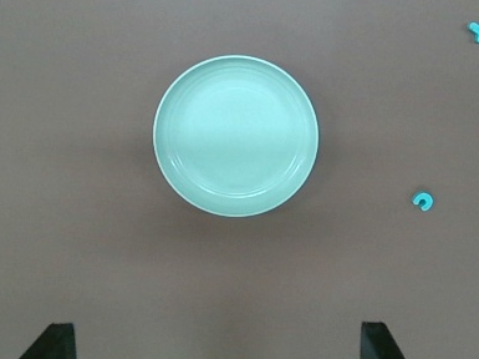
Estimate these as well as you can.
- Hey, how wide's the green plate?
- About 19.7 cm
